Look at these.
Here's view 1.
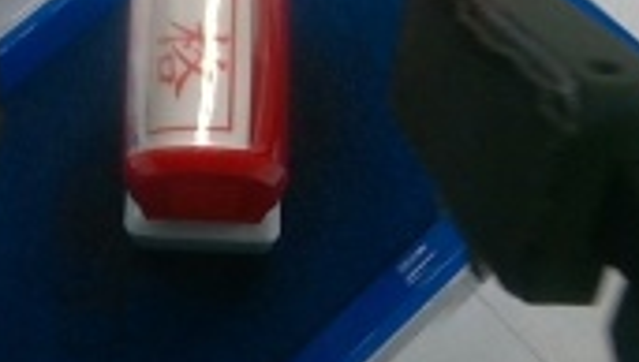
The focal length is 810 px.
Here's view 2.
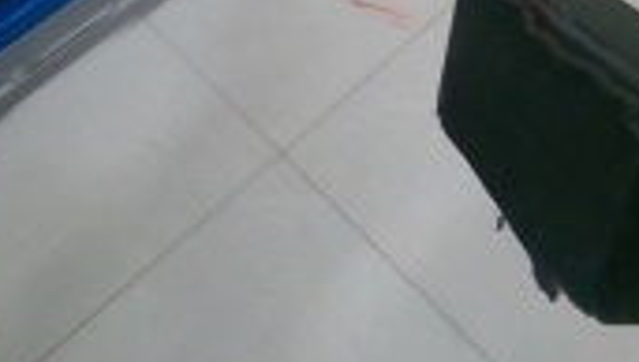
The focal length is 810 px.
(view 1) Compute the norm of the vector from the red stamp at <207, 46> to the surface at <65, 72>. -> 51 mm.
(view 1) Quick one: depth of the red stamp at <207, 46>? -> 101 mm.
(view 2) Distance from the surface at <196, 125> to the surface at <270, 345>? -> 44 mm.
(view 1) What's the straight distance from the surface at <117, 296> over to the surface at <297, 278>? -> 30 mm.
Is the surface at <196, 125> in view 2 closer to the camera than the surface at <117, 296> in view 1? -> Nope.
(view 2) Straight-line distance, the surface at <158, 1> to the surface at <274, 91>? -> 32 mm.
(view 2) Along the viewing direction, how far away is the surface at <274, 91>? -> 167 mm.
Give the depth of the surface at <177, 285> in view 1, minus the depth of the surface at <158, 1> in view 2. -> -32 mm.
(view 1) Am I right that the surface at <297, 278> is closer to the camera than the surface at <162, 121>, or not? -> Nope.
